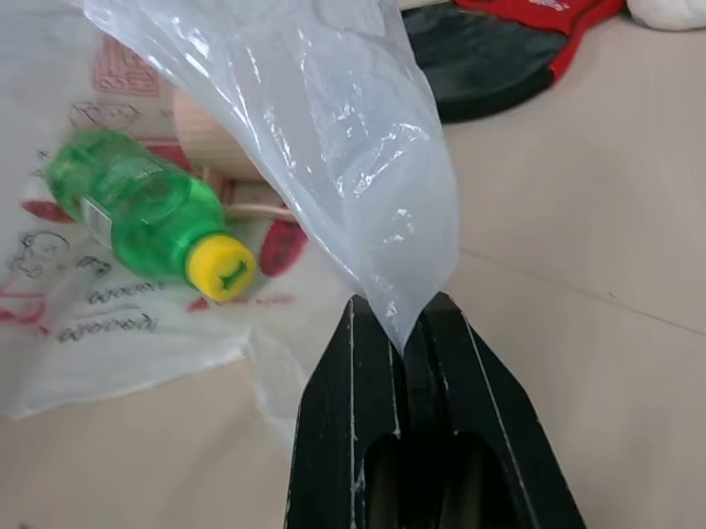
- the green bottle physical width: 52 mm
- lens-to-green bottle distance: 198 mm
